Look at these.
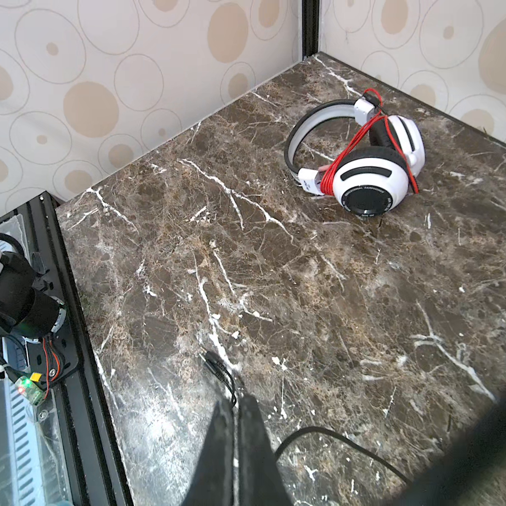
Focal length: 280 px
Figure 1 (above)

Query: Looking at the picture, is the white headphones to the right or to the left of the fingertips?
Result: right
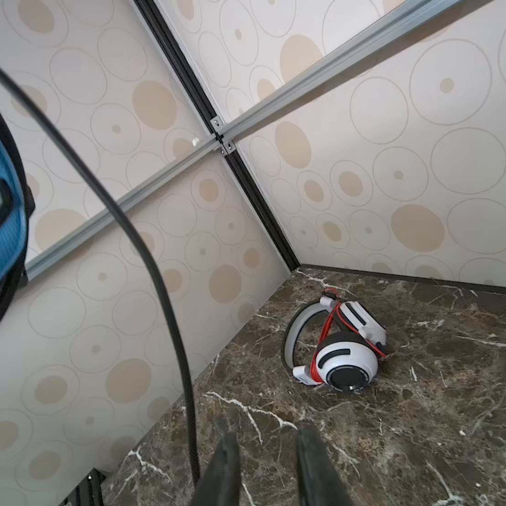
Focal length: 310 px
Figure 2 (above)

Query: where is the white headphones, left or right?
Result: right
